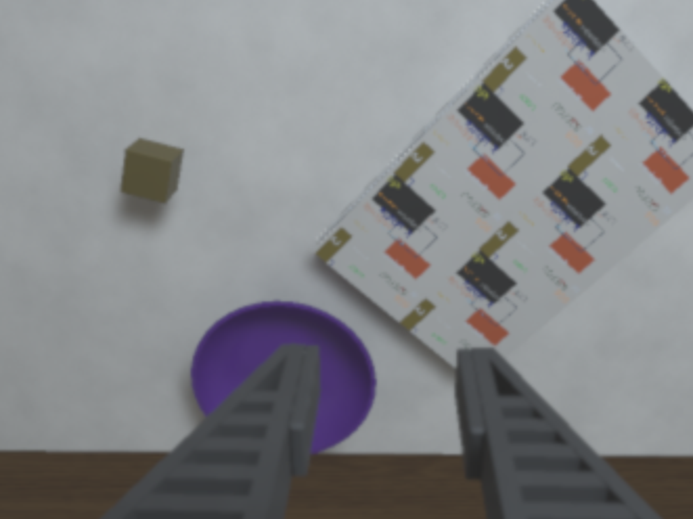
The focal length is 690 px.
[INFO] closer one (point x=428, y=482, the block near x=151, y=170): the block near x=151, y=170
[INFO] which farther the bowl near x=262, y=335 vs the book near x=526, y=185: the bowl
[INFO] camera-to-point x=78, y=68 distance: 356 millimetres
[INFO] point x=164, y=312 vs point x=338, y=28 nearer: point x=338, y=28
